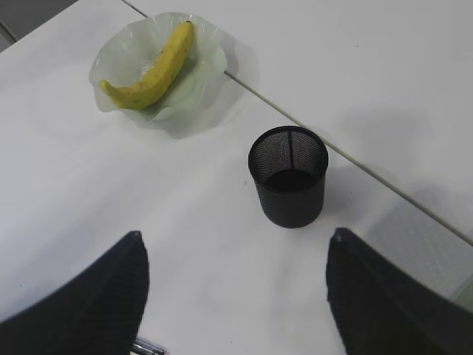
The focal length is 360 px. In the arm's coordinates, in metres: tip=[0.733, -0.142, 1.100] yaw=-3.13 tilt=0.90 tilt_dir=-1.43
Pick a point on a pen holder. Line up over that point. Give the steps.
Pen holder: at (288, 186)
Where the gripper would land: (276, 313)
Error right in the image ≈ 0.026 m
Error up in the image ≈ 0.151 m
Image right, in the arm's axes = (cos(yaw), sin(yaw)) = (cos(-3.13), sin(-3.13)) = (-1.000, -0.012)
Image up, in the arm's axes = (-sin(yaw), cos(yaw)) = (0.012, -1.000)
Move = error right × image right + error up × image up = 0.026 × (-1.000, -0.012) + 0.151 × (0.012, -1.000) = (-0.024, -0.151) m
Target = tip + move = (0.733, -0.142) + (-0.024, -0.151) = (0.709, -0.293) m
Distance to move = √((-0.024)² + (-0.151)²) = 0.153 m
Lined up before the move (within 0.02 m)? 0.153 ≥ 0.02, so no
